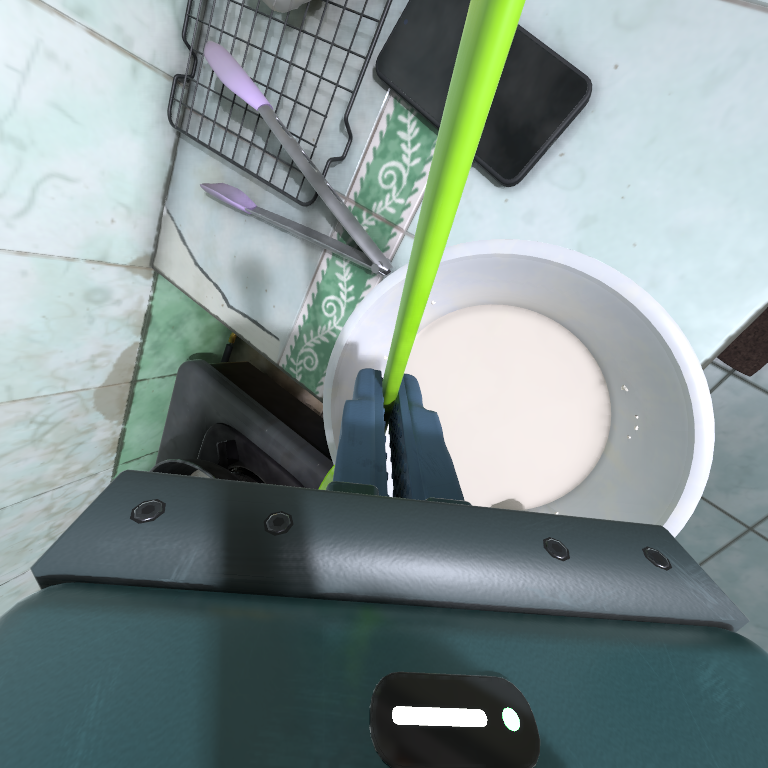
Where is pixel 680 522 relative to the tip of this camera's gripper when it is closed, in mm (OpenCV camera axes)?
(159, 72, 26)

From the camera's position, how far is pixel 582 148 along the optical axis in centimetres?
24.0

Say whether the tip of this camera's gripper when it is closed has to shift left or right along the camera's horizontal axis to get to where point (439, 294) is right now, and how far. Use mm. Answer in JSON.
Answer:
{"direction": "right", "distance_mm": 39}

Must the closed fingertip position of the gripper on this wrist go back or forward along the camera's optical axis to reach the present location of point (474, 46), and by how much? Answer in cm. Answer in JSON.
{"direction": "back", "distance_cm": 9.2}

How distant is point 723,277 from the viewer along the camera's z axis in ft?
0.73

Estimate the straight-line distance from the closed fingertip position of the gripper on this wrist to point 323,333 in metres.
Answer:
0.23

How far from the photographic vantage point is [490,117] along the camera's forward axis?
0.25 metres

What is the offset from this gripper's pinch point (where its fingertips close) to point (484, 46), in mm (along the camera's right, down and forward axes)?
(17, -62, -94)

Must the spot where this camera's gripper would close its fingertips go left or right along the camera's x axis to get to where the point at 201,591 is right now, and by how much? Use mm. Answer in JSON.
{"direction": "left", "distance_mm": 26}

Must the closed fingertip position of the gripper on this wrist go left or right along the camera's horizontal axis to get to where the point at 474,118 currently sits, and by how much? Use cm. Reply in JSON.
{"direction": "right", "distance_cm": 1.8}

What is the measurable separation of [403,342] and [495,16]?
0.07 meters

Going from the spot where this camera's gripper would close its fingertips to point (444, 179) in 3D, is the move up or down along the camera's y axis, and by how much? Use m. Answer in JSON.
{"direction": "up", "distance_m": 0.048}

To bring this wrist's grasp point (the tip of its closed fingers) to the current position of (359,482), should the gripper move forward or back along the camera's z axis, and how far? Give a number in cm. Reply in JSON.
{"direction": "back", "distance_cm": 6.8}

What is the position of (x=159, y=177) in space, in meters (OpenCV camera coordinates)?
(-0.274, -0.252, 0.404)

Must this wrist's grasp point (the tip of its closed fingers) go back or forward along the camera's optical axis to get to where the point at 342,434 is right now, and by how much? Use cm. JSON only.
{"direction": "back", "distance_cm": 5.1}

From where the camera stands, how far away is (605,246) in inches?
9.64

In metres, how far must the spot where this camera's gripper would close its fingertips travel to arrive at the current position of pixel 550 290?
0.13

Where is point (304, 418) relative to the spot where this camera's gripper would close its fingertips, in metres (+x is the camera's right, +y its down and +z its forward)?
(-0.132, 0.054, 0.395)
